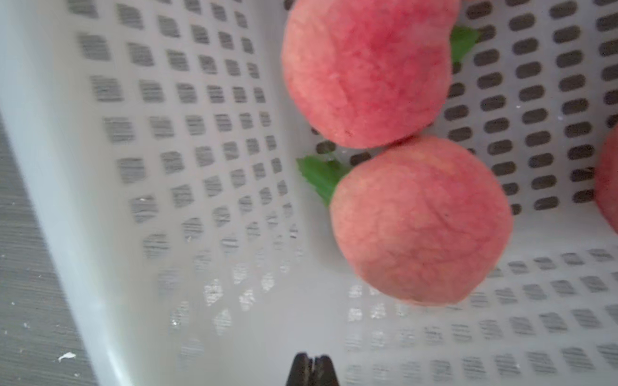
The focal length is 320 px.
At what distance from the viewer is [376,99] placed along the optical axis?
10.1cm

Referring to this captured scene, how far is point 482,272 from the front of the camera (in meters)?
0.109

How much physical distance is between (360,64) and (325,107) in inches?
0.66

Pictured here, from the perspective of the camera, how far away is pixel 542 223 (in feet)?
0.473

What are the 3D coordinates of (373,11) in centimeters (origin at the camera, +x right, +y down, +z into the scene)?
(1.9, -5.0, 9.3)

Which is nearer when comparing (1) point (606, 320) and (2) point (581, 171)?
(1) point (606, 320)

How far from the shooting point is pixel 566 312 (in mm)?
121

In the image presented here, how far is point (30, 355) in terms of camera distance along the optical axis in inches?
9.63

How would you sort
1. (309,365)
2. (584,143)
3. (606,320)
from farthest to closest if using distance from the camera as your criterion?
(584,143) → (606,320) → (309,365)

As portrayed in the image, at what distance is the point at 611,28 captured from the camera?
12.5 centimetres

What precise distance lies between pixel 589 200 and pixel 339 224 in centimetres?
11.6

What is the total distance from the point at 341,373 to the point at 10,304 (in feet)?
0.829

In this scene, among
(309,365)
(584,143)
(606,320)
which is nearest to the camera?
(309,365)

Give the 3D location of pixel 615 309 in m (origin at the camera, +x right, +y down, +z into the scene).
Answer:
(0.116, 0.041, 0.114)

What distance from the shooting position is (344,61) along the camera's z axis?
97mm

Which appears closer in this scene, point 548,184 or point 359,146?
point 359,146

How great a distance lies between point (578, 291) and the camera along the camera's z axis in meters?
0.126

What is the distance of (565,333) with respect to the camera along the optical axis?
0.114m

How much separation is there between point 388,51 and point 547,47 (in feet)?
0.289

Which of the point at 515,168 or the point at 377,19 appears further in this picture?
the point at 515,168

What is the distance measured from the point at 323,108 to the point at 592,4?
12.3 cm

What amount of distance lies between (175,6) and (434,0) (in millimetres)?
81

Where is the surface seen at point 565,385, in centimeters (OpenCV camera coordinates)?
(8.5, 6.0, 10.2)
